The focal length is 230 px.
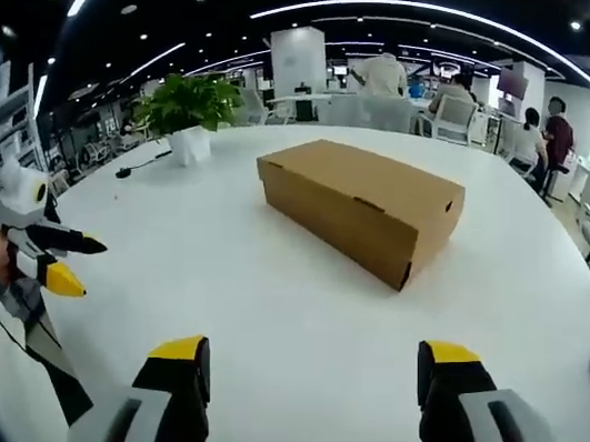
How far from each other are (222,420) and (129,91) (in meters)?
7.64

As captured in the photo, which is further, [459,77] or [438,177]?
[459,77]

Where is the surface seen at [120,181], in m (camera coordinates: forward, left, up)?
(0.761, 0.720, 0.177)

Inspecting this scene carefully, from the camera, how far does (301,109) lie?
14.195ft

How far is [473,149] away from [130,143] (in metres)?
6.45

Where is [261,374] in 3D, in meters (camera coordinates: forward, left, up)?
(0.182, 0.033, -0.142)

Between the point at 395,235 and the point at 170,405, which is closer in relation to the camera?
the point at 170,405

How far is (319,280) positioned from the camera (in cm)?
27.7

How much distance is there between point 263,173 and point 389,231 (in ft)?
0.83

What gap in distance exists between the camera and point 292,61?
452.0cm

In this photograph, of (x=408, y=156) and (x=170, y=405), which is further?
(x=408, y=156)

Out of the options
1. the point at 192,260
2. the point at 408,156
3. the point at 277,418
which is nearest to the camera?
the point at 277,418

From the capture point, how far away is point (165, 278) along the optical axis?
11.76 inches

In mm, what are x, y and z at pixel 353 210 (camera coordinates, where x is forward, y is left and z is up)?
(256, -65, 12)

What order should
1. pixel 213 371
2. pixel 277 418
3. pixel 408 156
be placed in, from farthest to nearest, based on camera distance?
pixel 408 156, pixel 213 371, pixel 277 418

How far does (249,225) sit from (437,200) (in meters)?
0.29

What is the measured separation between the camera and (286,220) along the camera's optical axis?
1.293ft

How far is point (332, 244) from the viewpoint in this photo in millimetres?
325

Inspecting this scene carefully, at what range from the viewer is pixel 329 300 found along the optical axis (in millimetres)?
251

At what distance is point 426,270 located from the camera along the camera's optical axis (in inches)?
10.63

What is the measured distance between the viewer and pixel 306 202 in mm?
334

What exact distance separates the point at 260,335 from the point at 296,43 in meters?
5.86

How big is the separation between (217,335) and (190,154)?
0.67 m
